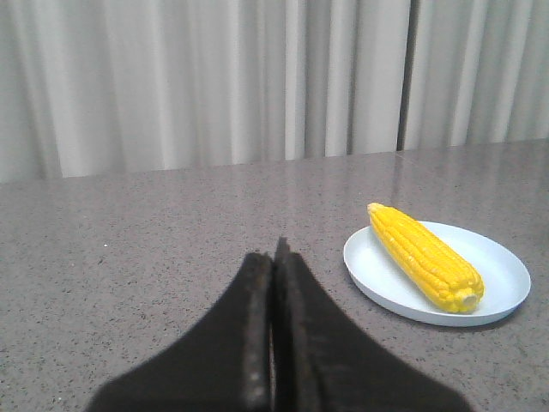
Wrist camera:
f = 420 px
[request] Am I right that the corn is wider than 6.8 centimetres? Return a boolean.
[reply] False
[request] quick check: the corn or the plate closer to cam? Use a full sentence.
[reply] Looking at the corn and the plate, what sits nearer the lens is the corn.
